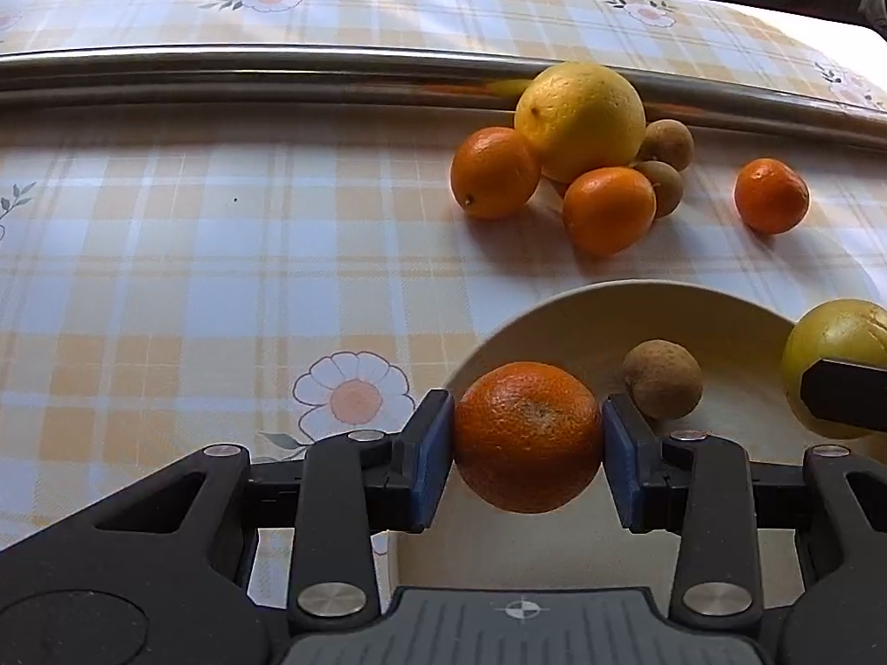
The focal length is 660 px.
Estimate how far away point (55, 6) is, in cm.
31.3
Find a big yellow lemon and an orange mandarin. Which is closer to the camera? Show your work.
Big yellow lemon: pixel (581, 121), depth ≈ 26.7 cm
Orange mandarin: pixel (528, 436), depth ≈ 13.0 cm
Compare the depths: 13.0 < 26.7
Closer to the camera: orange mandarin
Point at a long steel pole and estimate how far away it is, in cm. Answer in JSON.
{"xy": [275, 73], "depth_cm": 27.8}
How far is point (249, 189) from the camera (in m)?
0.256
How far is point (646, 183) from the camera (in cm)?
26.8
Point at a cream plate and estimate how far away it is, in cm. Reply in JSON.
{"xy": [721, 313], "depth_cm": 24.1}
